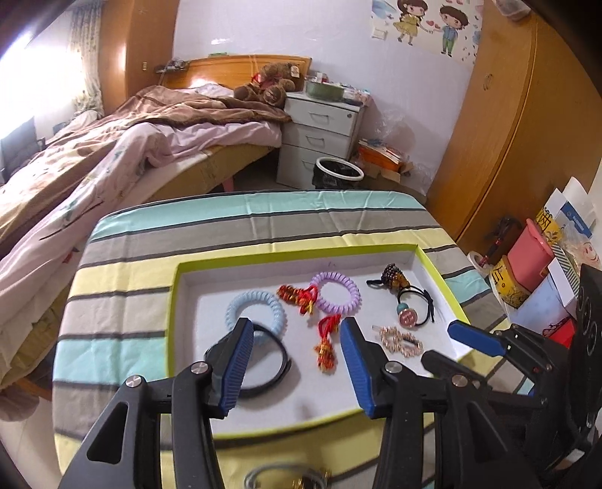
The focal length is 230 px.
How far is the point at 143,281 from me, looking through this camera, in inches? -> 8.3 in
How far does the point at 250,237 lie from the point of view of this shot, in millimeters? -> 280 mm
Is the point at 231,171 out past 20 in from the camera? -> Yes
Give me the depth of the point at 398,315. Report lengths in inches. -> 8.9 in
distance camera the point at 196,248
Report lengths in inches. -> 10.0 in
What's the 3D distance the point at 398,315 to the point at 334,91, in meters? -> 1.176 m
